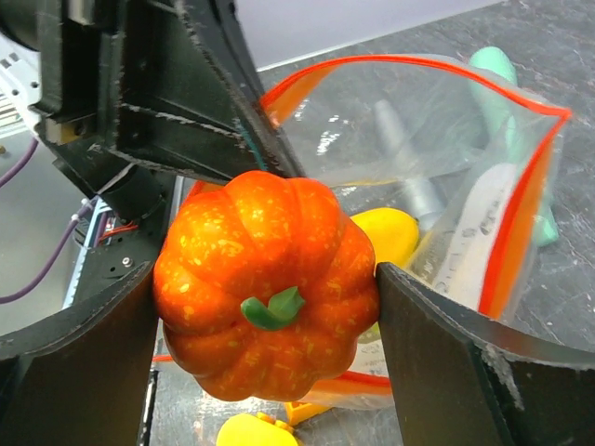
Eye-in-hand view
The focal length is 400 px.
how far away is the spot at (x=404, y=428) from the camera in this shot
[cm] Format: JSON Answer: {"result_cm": 11.7}
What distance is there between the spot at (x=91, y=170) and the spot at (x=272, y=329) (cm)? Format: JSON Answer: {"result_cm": 32.7}
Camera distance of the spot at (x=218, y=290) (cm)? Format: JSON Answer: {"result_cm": 11.6}
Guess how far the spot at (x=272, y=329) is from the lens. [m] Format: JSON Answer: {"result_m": 0.123}
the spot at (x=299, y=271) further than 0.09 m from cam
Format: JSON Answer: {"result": true}
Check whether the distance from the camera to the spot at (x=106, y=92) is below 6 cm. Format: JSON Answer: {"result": false}
